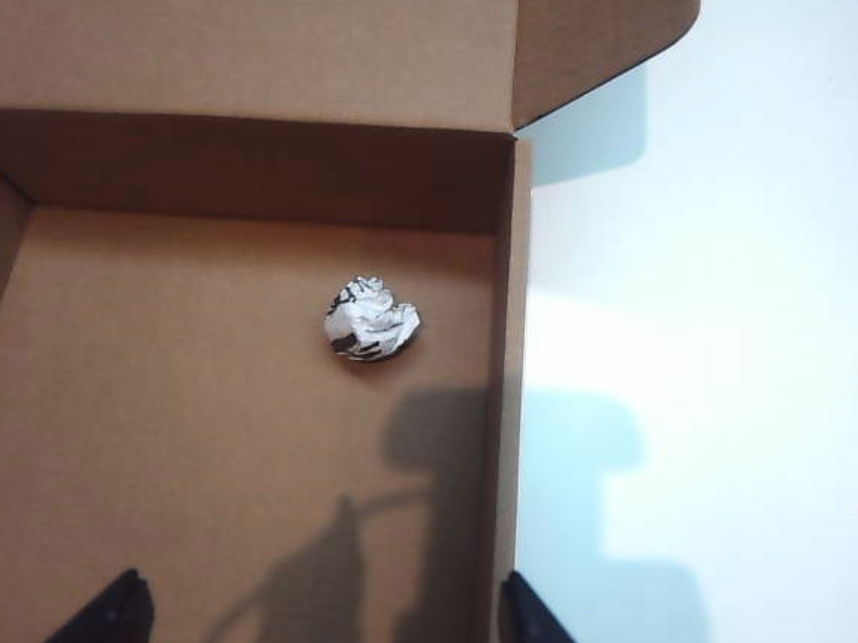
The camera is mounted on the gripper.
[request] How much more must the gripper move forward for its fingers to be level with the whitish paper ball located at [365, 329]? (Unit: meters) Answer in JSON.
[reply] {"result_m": 0.134}
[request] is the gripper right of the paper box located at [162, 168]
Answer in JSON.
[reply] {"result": true}
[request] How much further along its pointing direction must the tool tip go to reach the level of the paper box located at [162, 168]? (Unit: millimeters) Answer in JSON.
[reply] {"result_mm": 179}
